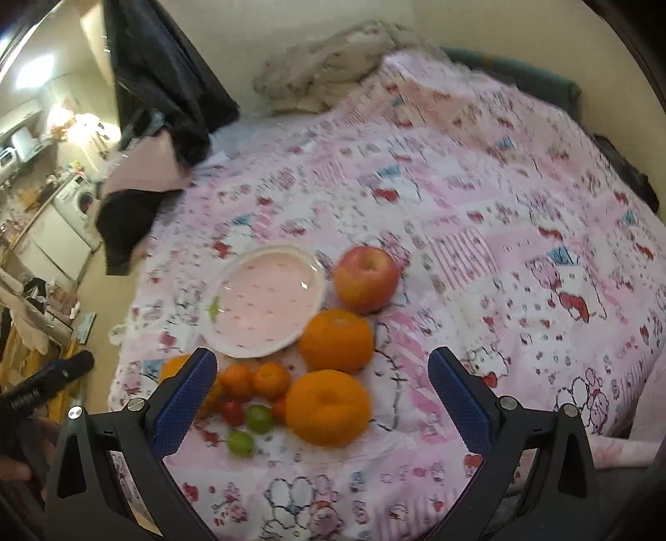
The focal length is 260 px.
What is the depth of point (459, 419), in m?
0.075
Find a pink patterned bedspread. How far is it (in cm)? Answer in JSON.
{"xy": [478, 207], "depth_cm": 37.0}
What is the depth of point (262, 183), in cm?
59.6
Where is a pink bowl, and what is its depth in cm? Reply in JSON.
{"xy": [266, 300], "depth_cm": 38.3}
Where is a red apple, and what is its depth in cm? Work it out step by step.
Pixel: (365, 277)
Opposite edges: (335, 265), (393, 293)
Size in the image = sqrt((393 - 335)**2 + (293 - 265)**2) = 64 px
Real size ~ 7.9 cm
Depth = focal length * real size / size in the image = 260 * 7.9 / 64 = 32.1 cm
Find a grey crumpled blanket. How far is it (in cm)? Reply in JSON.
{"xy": [328, 70], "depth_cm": 74.8}
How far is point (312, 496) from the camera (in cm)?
18.6
